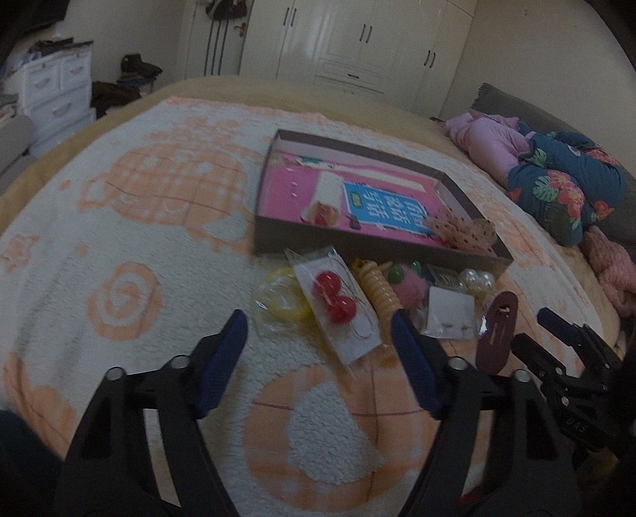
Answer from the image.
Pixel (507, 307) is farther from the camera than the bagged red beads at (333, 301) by 5.1 cm.
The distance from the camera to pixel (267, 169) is 25.0 cm.
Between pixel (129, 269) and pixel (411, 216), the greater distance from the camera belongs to pixel (411, 216).
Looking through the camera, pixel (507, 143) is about 68.6 cm away.
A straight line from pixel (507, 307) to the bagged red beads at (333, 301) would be 19.4 cm long.
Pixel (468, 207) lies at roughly 32.7 cm from the camera.
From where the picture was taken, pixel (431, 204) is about 35.3 cm away.
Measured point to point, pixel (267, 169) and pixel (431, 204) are 25.6 cm apart.
